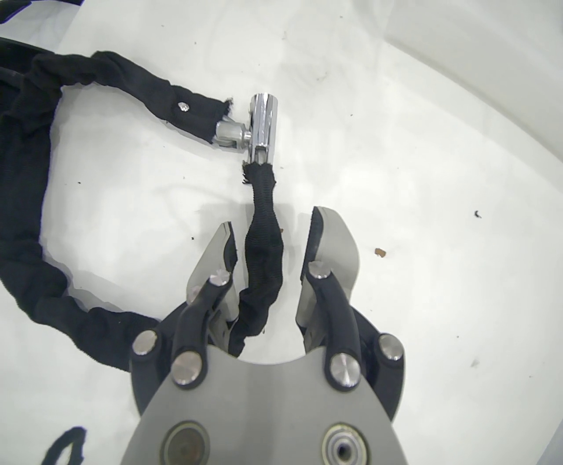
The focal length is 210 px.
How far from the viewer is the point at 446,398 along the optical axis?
16.1 cm

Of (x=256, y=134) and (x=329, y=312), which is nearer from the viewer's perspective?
(x=329, y=312)

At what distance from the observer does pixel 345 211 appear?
153 millimetres

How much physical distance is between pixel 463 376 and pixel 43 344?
1.098ft

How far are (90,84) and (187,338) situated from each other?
0.622 ft

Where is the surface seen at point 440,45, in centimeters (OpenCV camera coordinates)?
(12.3, -13.0, 13.7)

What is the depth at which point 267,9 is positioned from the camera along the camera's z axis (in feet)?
0.49

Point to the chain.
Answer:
(263, 246)

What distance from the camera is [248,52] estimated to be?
5.84 inches

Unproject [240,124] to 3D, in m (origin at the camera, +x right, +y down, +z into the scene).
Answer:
(-0.021, -0.066, 0.137)

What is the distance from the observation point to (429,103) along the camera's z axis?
0.509ft

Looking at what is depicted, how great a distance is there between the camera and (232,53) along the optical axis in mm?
148

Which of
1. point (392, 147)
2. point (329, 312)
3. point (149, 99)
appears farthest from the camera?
point (392, 147)

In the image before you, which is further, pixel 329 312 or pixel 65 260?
pixel 65 260

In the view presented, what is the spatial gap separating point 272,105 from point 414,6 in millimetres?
116

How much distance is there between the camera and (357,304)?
15.5 centimetres

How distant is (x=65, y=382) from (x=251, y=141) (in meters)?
0.22

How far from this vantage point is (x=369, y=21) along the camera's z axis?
15.2 centimetres
